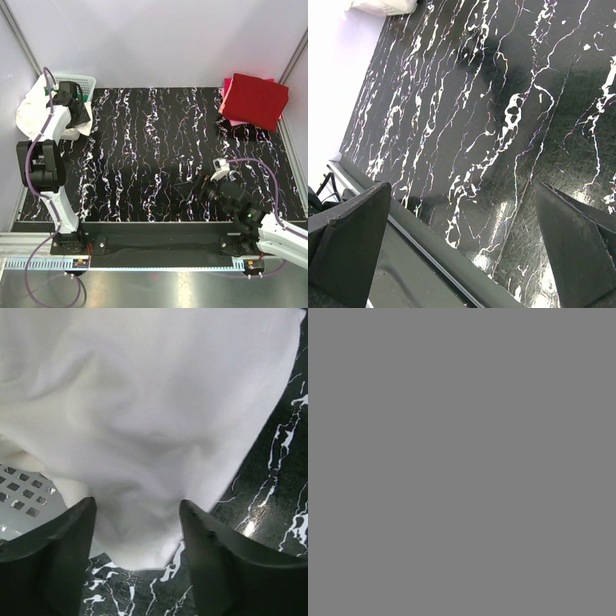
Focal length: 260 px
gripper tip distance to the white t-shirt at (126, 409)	0.056 meters
